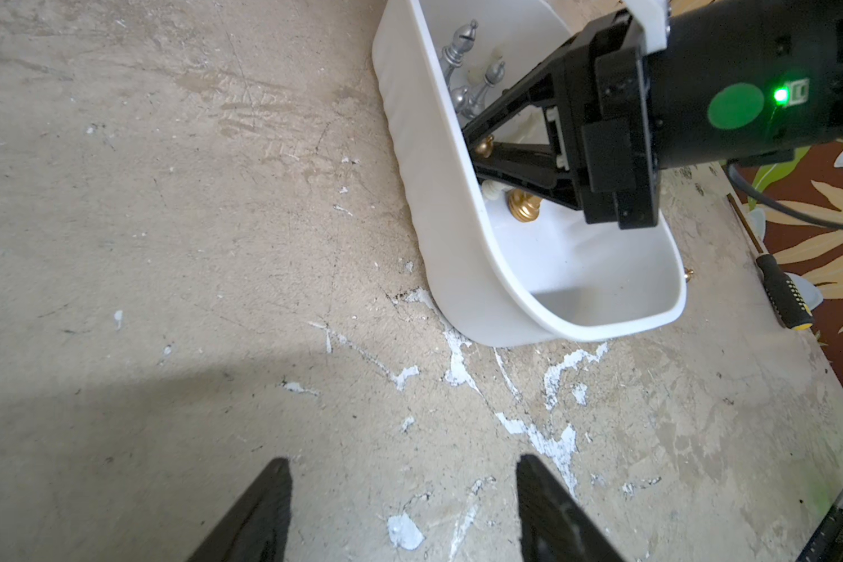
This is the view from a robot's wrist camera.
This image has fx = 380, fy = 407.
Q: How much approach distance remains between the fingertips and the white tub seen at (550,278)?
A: Approximately 17.1 cm.
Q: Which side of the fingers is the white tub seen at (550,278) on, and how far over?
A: It comes to 10.0 cm to the right.
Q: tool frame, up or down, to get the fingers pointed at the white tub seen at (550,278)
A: Move down.
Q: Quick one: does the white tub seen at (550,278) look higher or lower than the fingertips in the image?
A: In the image, the white tub seen at (550,278) appears higher than the fingertips.
